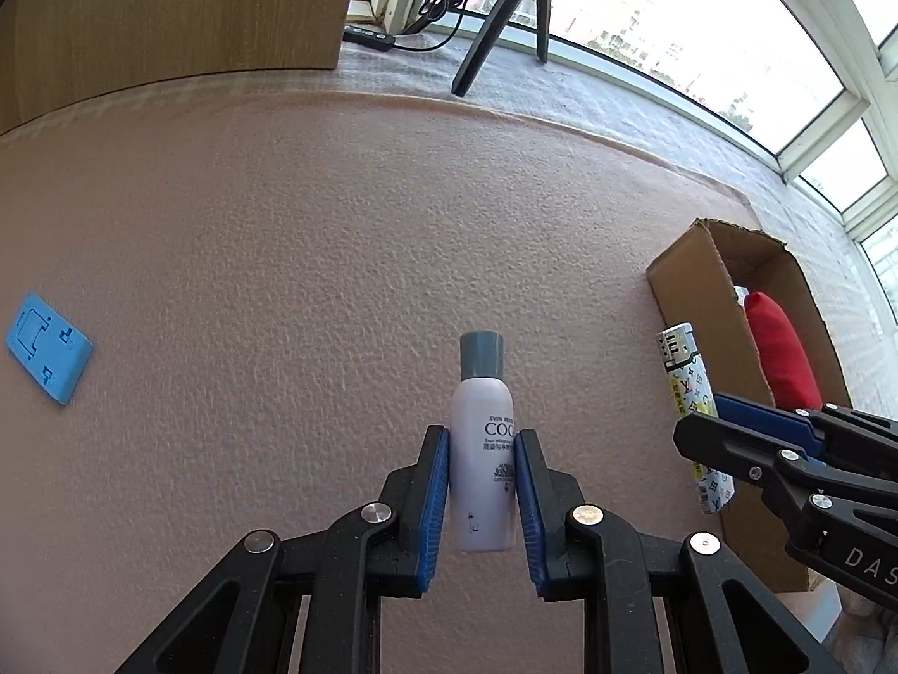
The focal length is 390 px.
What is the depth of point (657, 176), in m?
0.35
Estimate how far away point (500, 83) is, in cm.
33.7
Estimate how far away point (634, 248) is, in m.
0.28
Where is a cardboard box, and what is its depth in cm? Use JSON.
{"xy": [688, 284], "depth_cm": 23.0}
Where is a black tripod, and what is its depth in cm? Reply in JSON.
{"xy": [498, 11], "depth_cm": 25.4}
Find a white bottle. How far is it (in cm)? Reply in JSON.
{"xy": [482, 461], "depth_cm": 10.9}
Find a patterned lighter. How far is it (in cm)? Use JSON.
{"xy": [690, 384], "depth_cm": 13.9}
